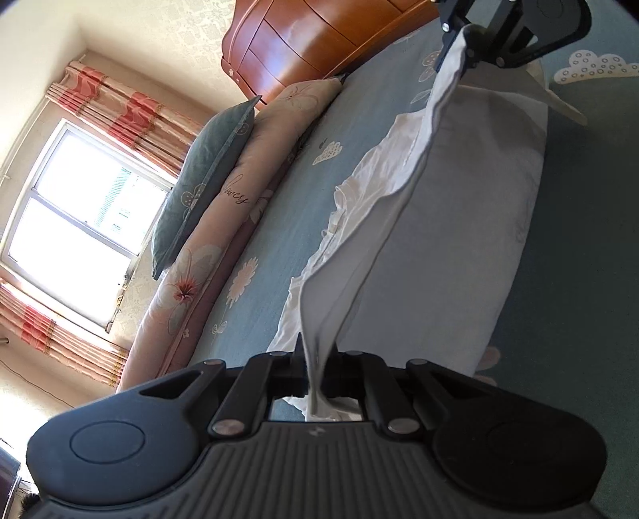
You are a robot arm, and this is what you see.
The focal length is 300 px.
Operator: What is the distance between the camera and point [520, 387]?
Robot: 5.7 inches
Operator: What is the distance between the camera and point [292, 386]?
Robot: 3.9 inches
Operator: What is the distance between the camera and point [147, 251]?
Robot: 83.0 inches
Operator: What is the distance between the camera and point [265, 489]?
Robot: 1.6 inches
